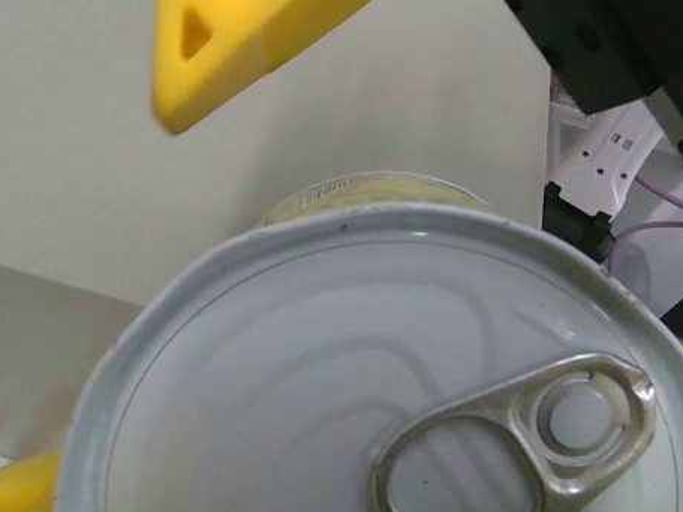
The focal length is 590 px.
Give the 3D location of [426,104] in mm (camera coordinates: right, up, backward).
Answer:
(33, 59, -225)

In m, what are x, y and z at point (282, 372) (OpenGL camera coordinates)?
(-0.007, -0.013, -0.067)

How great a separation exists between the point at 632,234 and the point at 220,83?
68.4cm

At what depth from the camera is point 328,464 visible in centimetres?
6.7

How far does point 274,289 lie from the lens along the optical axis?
0.068 m

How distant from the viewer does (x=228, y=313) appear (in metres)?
0.068

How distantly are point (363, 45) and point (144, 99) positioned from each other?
89 millimetres

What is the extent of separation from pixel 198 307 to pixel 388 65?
0.189 meters

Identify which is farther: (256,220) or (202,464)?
(256,220)

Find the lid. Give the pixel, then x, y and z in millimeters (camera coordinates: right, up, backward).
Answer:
[394,373], at (6, -13, -67)

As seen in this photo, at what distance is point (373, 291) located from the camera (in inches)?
2.65

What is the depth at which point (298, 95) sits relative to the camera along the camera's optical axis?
0.717 feet

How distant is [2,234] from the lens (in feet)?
0.569

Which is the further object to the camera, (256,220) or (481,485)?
(256,220)

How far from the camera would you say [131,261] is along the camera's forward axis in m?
0.174

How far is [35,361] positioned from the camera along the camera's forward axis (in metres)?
0.236

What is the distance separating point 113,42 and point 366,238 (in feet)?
0.636

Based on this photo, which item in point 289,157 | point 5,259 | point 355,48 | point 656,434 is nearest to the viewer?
point 656,434
